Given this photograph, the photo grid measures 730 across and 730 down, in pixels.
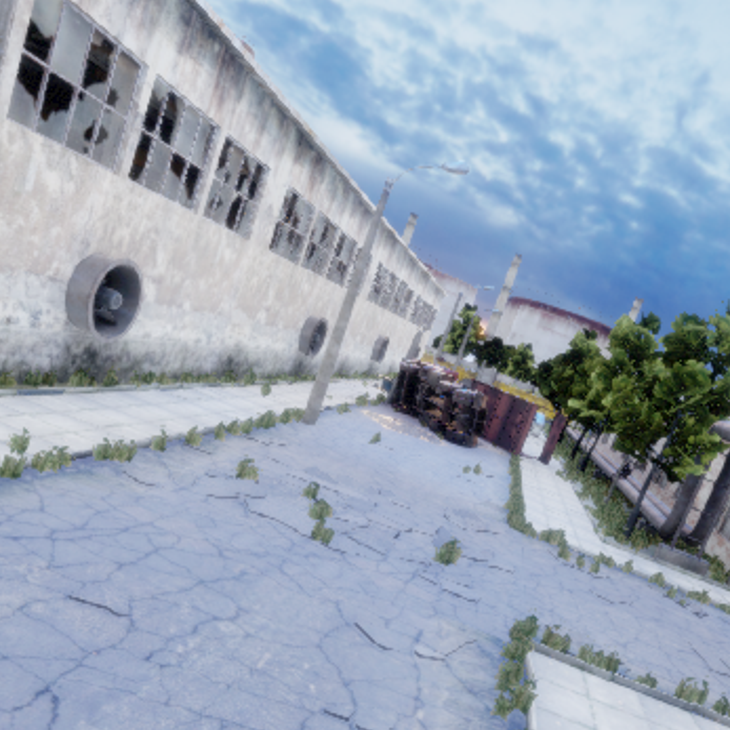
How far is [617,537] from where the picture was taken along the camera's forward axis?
22.7 meters

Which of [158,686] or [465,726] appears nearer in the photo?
[158,686]

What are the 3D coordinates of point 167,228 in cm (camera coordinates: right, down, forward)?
(-544, -364, 2118)

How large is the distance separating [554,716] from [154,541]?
6.53 metres

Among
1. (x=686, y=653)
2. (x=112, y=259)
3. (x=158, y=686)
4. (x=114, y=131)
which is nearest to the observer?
(x=158, y=686)

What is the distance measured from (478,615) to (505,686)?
3288 millimetres

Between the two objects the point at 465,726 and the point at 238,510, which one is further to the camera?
the point at 238,510

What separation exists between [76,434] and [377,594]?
24.4 ft

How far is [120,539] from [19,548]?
1451 mm

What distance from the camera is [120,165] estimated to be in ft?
60.7

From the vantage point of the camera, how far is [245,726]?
661 centimetres

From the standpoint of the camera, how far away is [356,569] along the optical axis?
12008 mm

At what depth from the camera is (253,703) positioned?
23.1ft

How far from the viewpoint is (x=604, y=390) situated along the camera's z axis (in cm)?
3729

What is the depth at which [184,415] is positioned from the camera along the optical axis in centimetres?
1974

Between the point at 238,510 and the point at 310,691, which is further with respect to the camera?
the point at 238,510

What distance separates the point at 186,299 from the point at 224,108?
583 centimetres

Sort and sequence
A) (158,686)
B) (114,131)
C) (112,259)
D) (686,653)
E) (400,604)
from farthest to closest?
1. (114,131)
2. (112,259)
3. (686,653)
4. (400,604)
5. (158,686)

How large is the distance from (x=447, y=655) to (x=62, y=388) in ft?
40.1

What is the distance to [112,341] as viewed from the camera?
19.0 metres

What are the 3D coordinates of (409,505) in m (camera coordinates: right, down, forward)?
(1.26, 3.92, 17.92)

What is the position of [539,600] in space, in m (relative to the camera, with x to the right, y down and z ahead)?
(3.76, 5.08, 13.46)

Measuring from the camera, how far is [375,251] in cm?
4398
